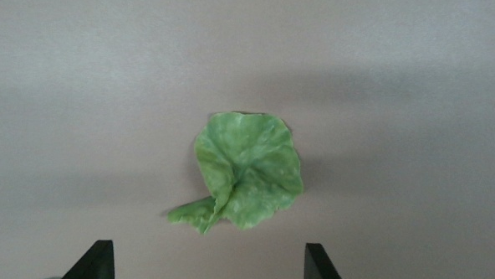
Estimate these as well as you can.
Relative to my gripper, is the green lettuce on the left or the right? Right, that's it.
how far do I still have to push forward to be even with the green lettuce
No need to be exact. Estimated 14 cm.
